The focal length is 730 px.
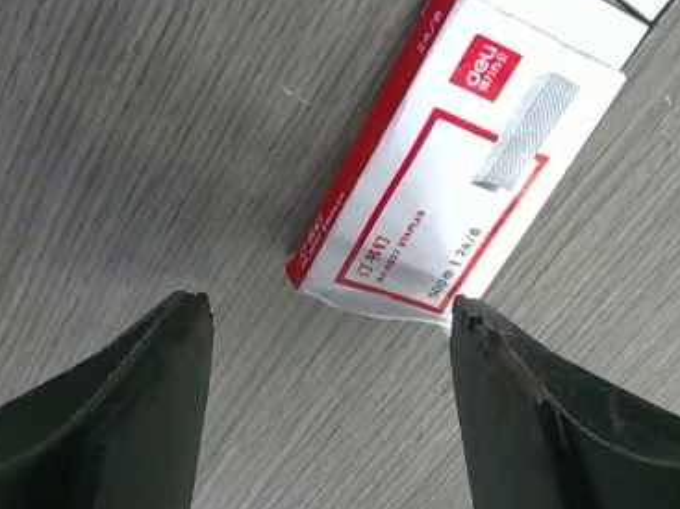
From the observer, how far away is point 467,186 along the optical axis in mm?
143

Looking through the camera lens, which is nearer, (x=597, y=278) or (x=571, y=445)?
(x=571, y=445)

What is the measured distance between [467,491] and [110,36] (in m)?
0.16

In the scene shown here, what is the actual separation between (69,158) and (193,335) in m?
0.04

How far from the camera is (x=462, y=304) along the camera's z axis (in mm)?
137

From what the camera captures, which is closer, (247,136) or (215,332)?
(247,136)

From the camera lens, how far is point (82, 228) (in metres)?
0.15

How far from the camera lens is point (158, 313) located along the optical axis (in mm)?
132

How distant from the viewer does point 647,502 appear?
57 mm

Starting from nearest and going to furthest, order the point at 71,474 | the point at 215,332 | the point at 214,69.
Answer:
the point at 71,474, the point at 214,69, the point at 215,332

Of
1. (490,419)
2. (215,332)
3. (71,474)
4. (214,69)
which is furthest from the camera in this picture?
(215,332)

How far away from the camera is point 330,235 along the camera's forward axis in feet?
0.48

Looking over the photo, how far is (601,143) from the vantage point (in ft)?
0.51

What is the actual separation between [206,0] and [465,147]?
5.5cm

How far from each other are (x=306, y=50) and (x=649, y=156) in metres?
0.08

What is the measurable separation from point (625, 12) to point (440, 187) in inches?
1.83

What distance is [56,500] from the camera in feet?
0.23

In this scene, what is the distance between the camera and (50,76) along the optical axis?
13.1cm

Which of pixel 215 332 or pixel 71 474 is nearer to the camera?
pixel 71 474

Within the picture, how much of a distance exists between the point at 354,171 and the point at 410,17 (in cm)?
3.1

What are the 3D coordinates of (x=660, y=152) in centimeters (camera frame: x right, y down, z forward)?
(7.1, -2.3, 15.9)

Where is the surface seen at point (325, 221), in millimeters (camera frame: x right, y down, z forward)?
(-3, -7, 148)

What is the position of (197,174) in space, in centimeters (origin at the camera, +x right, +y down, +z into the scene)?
(-2.9, -1.6, 14.6)
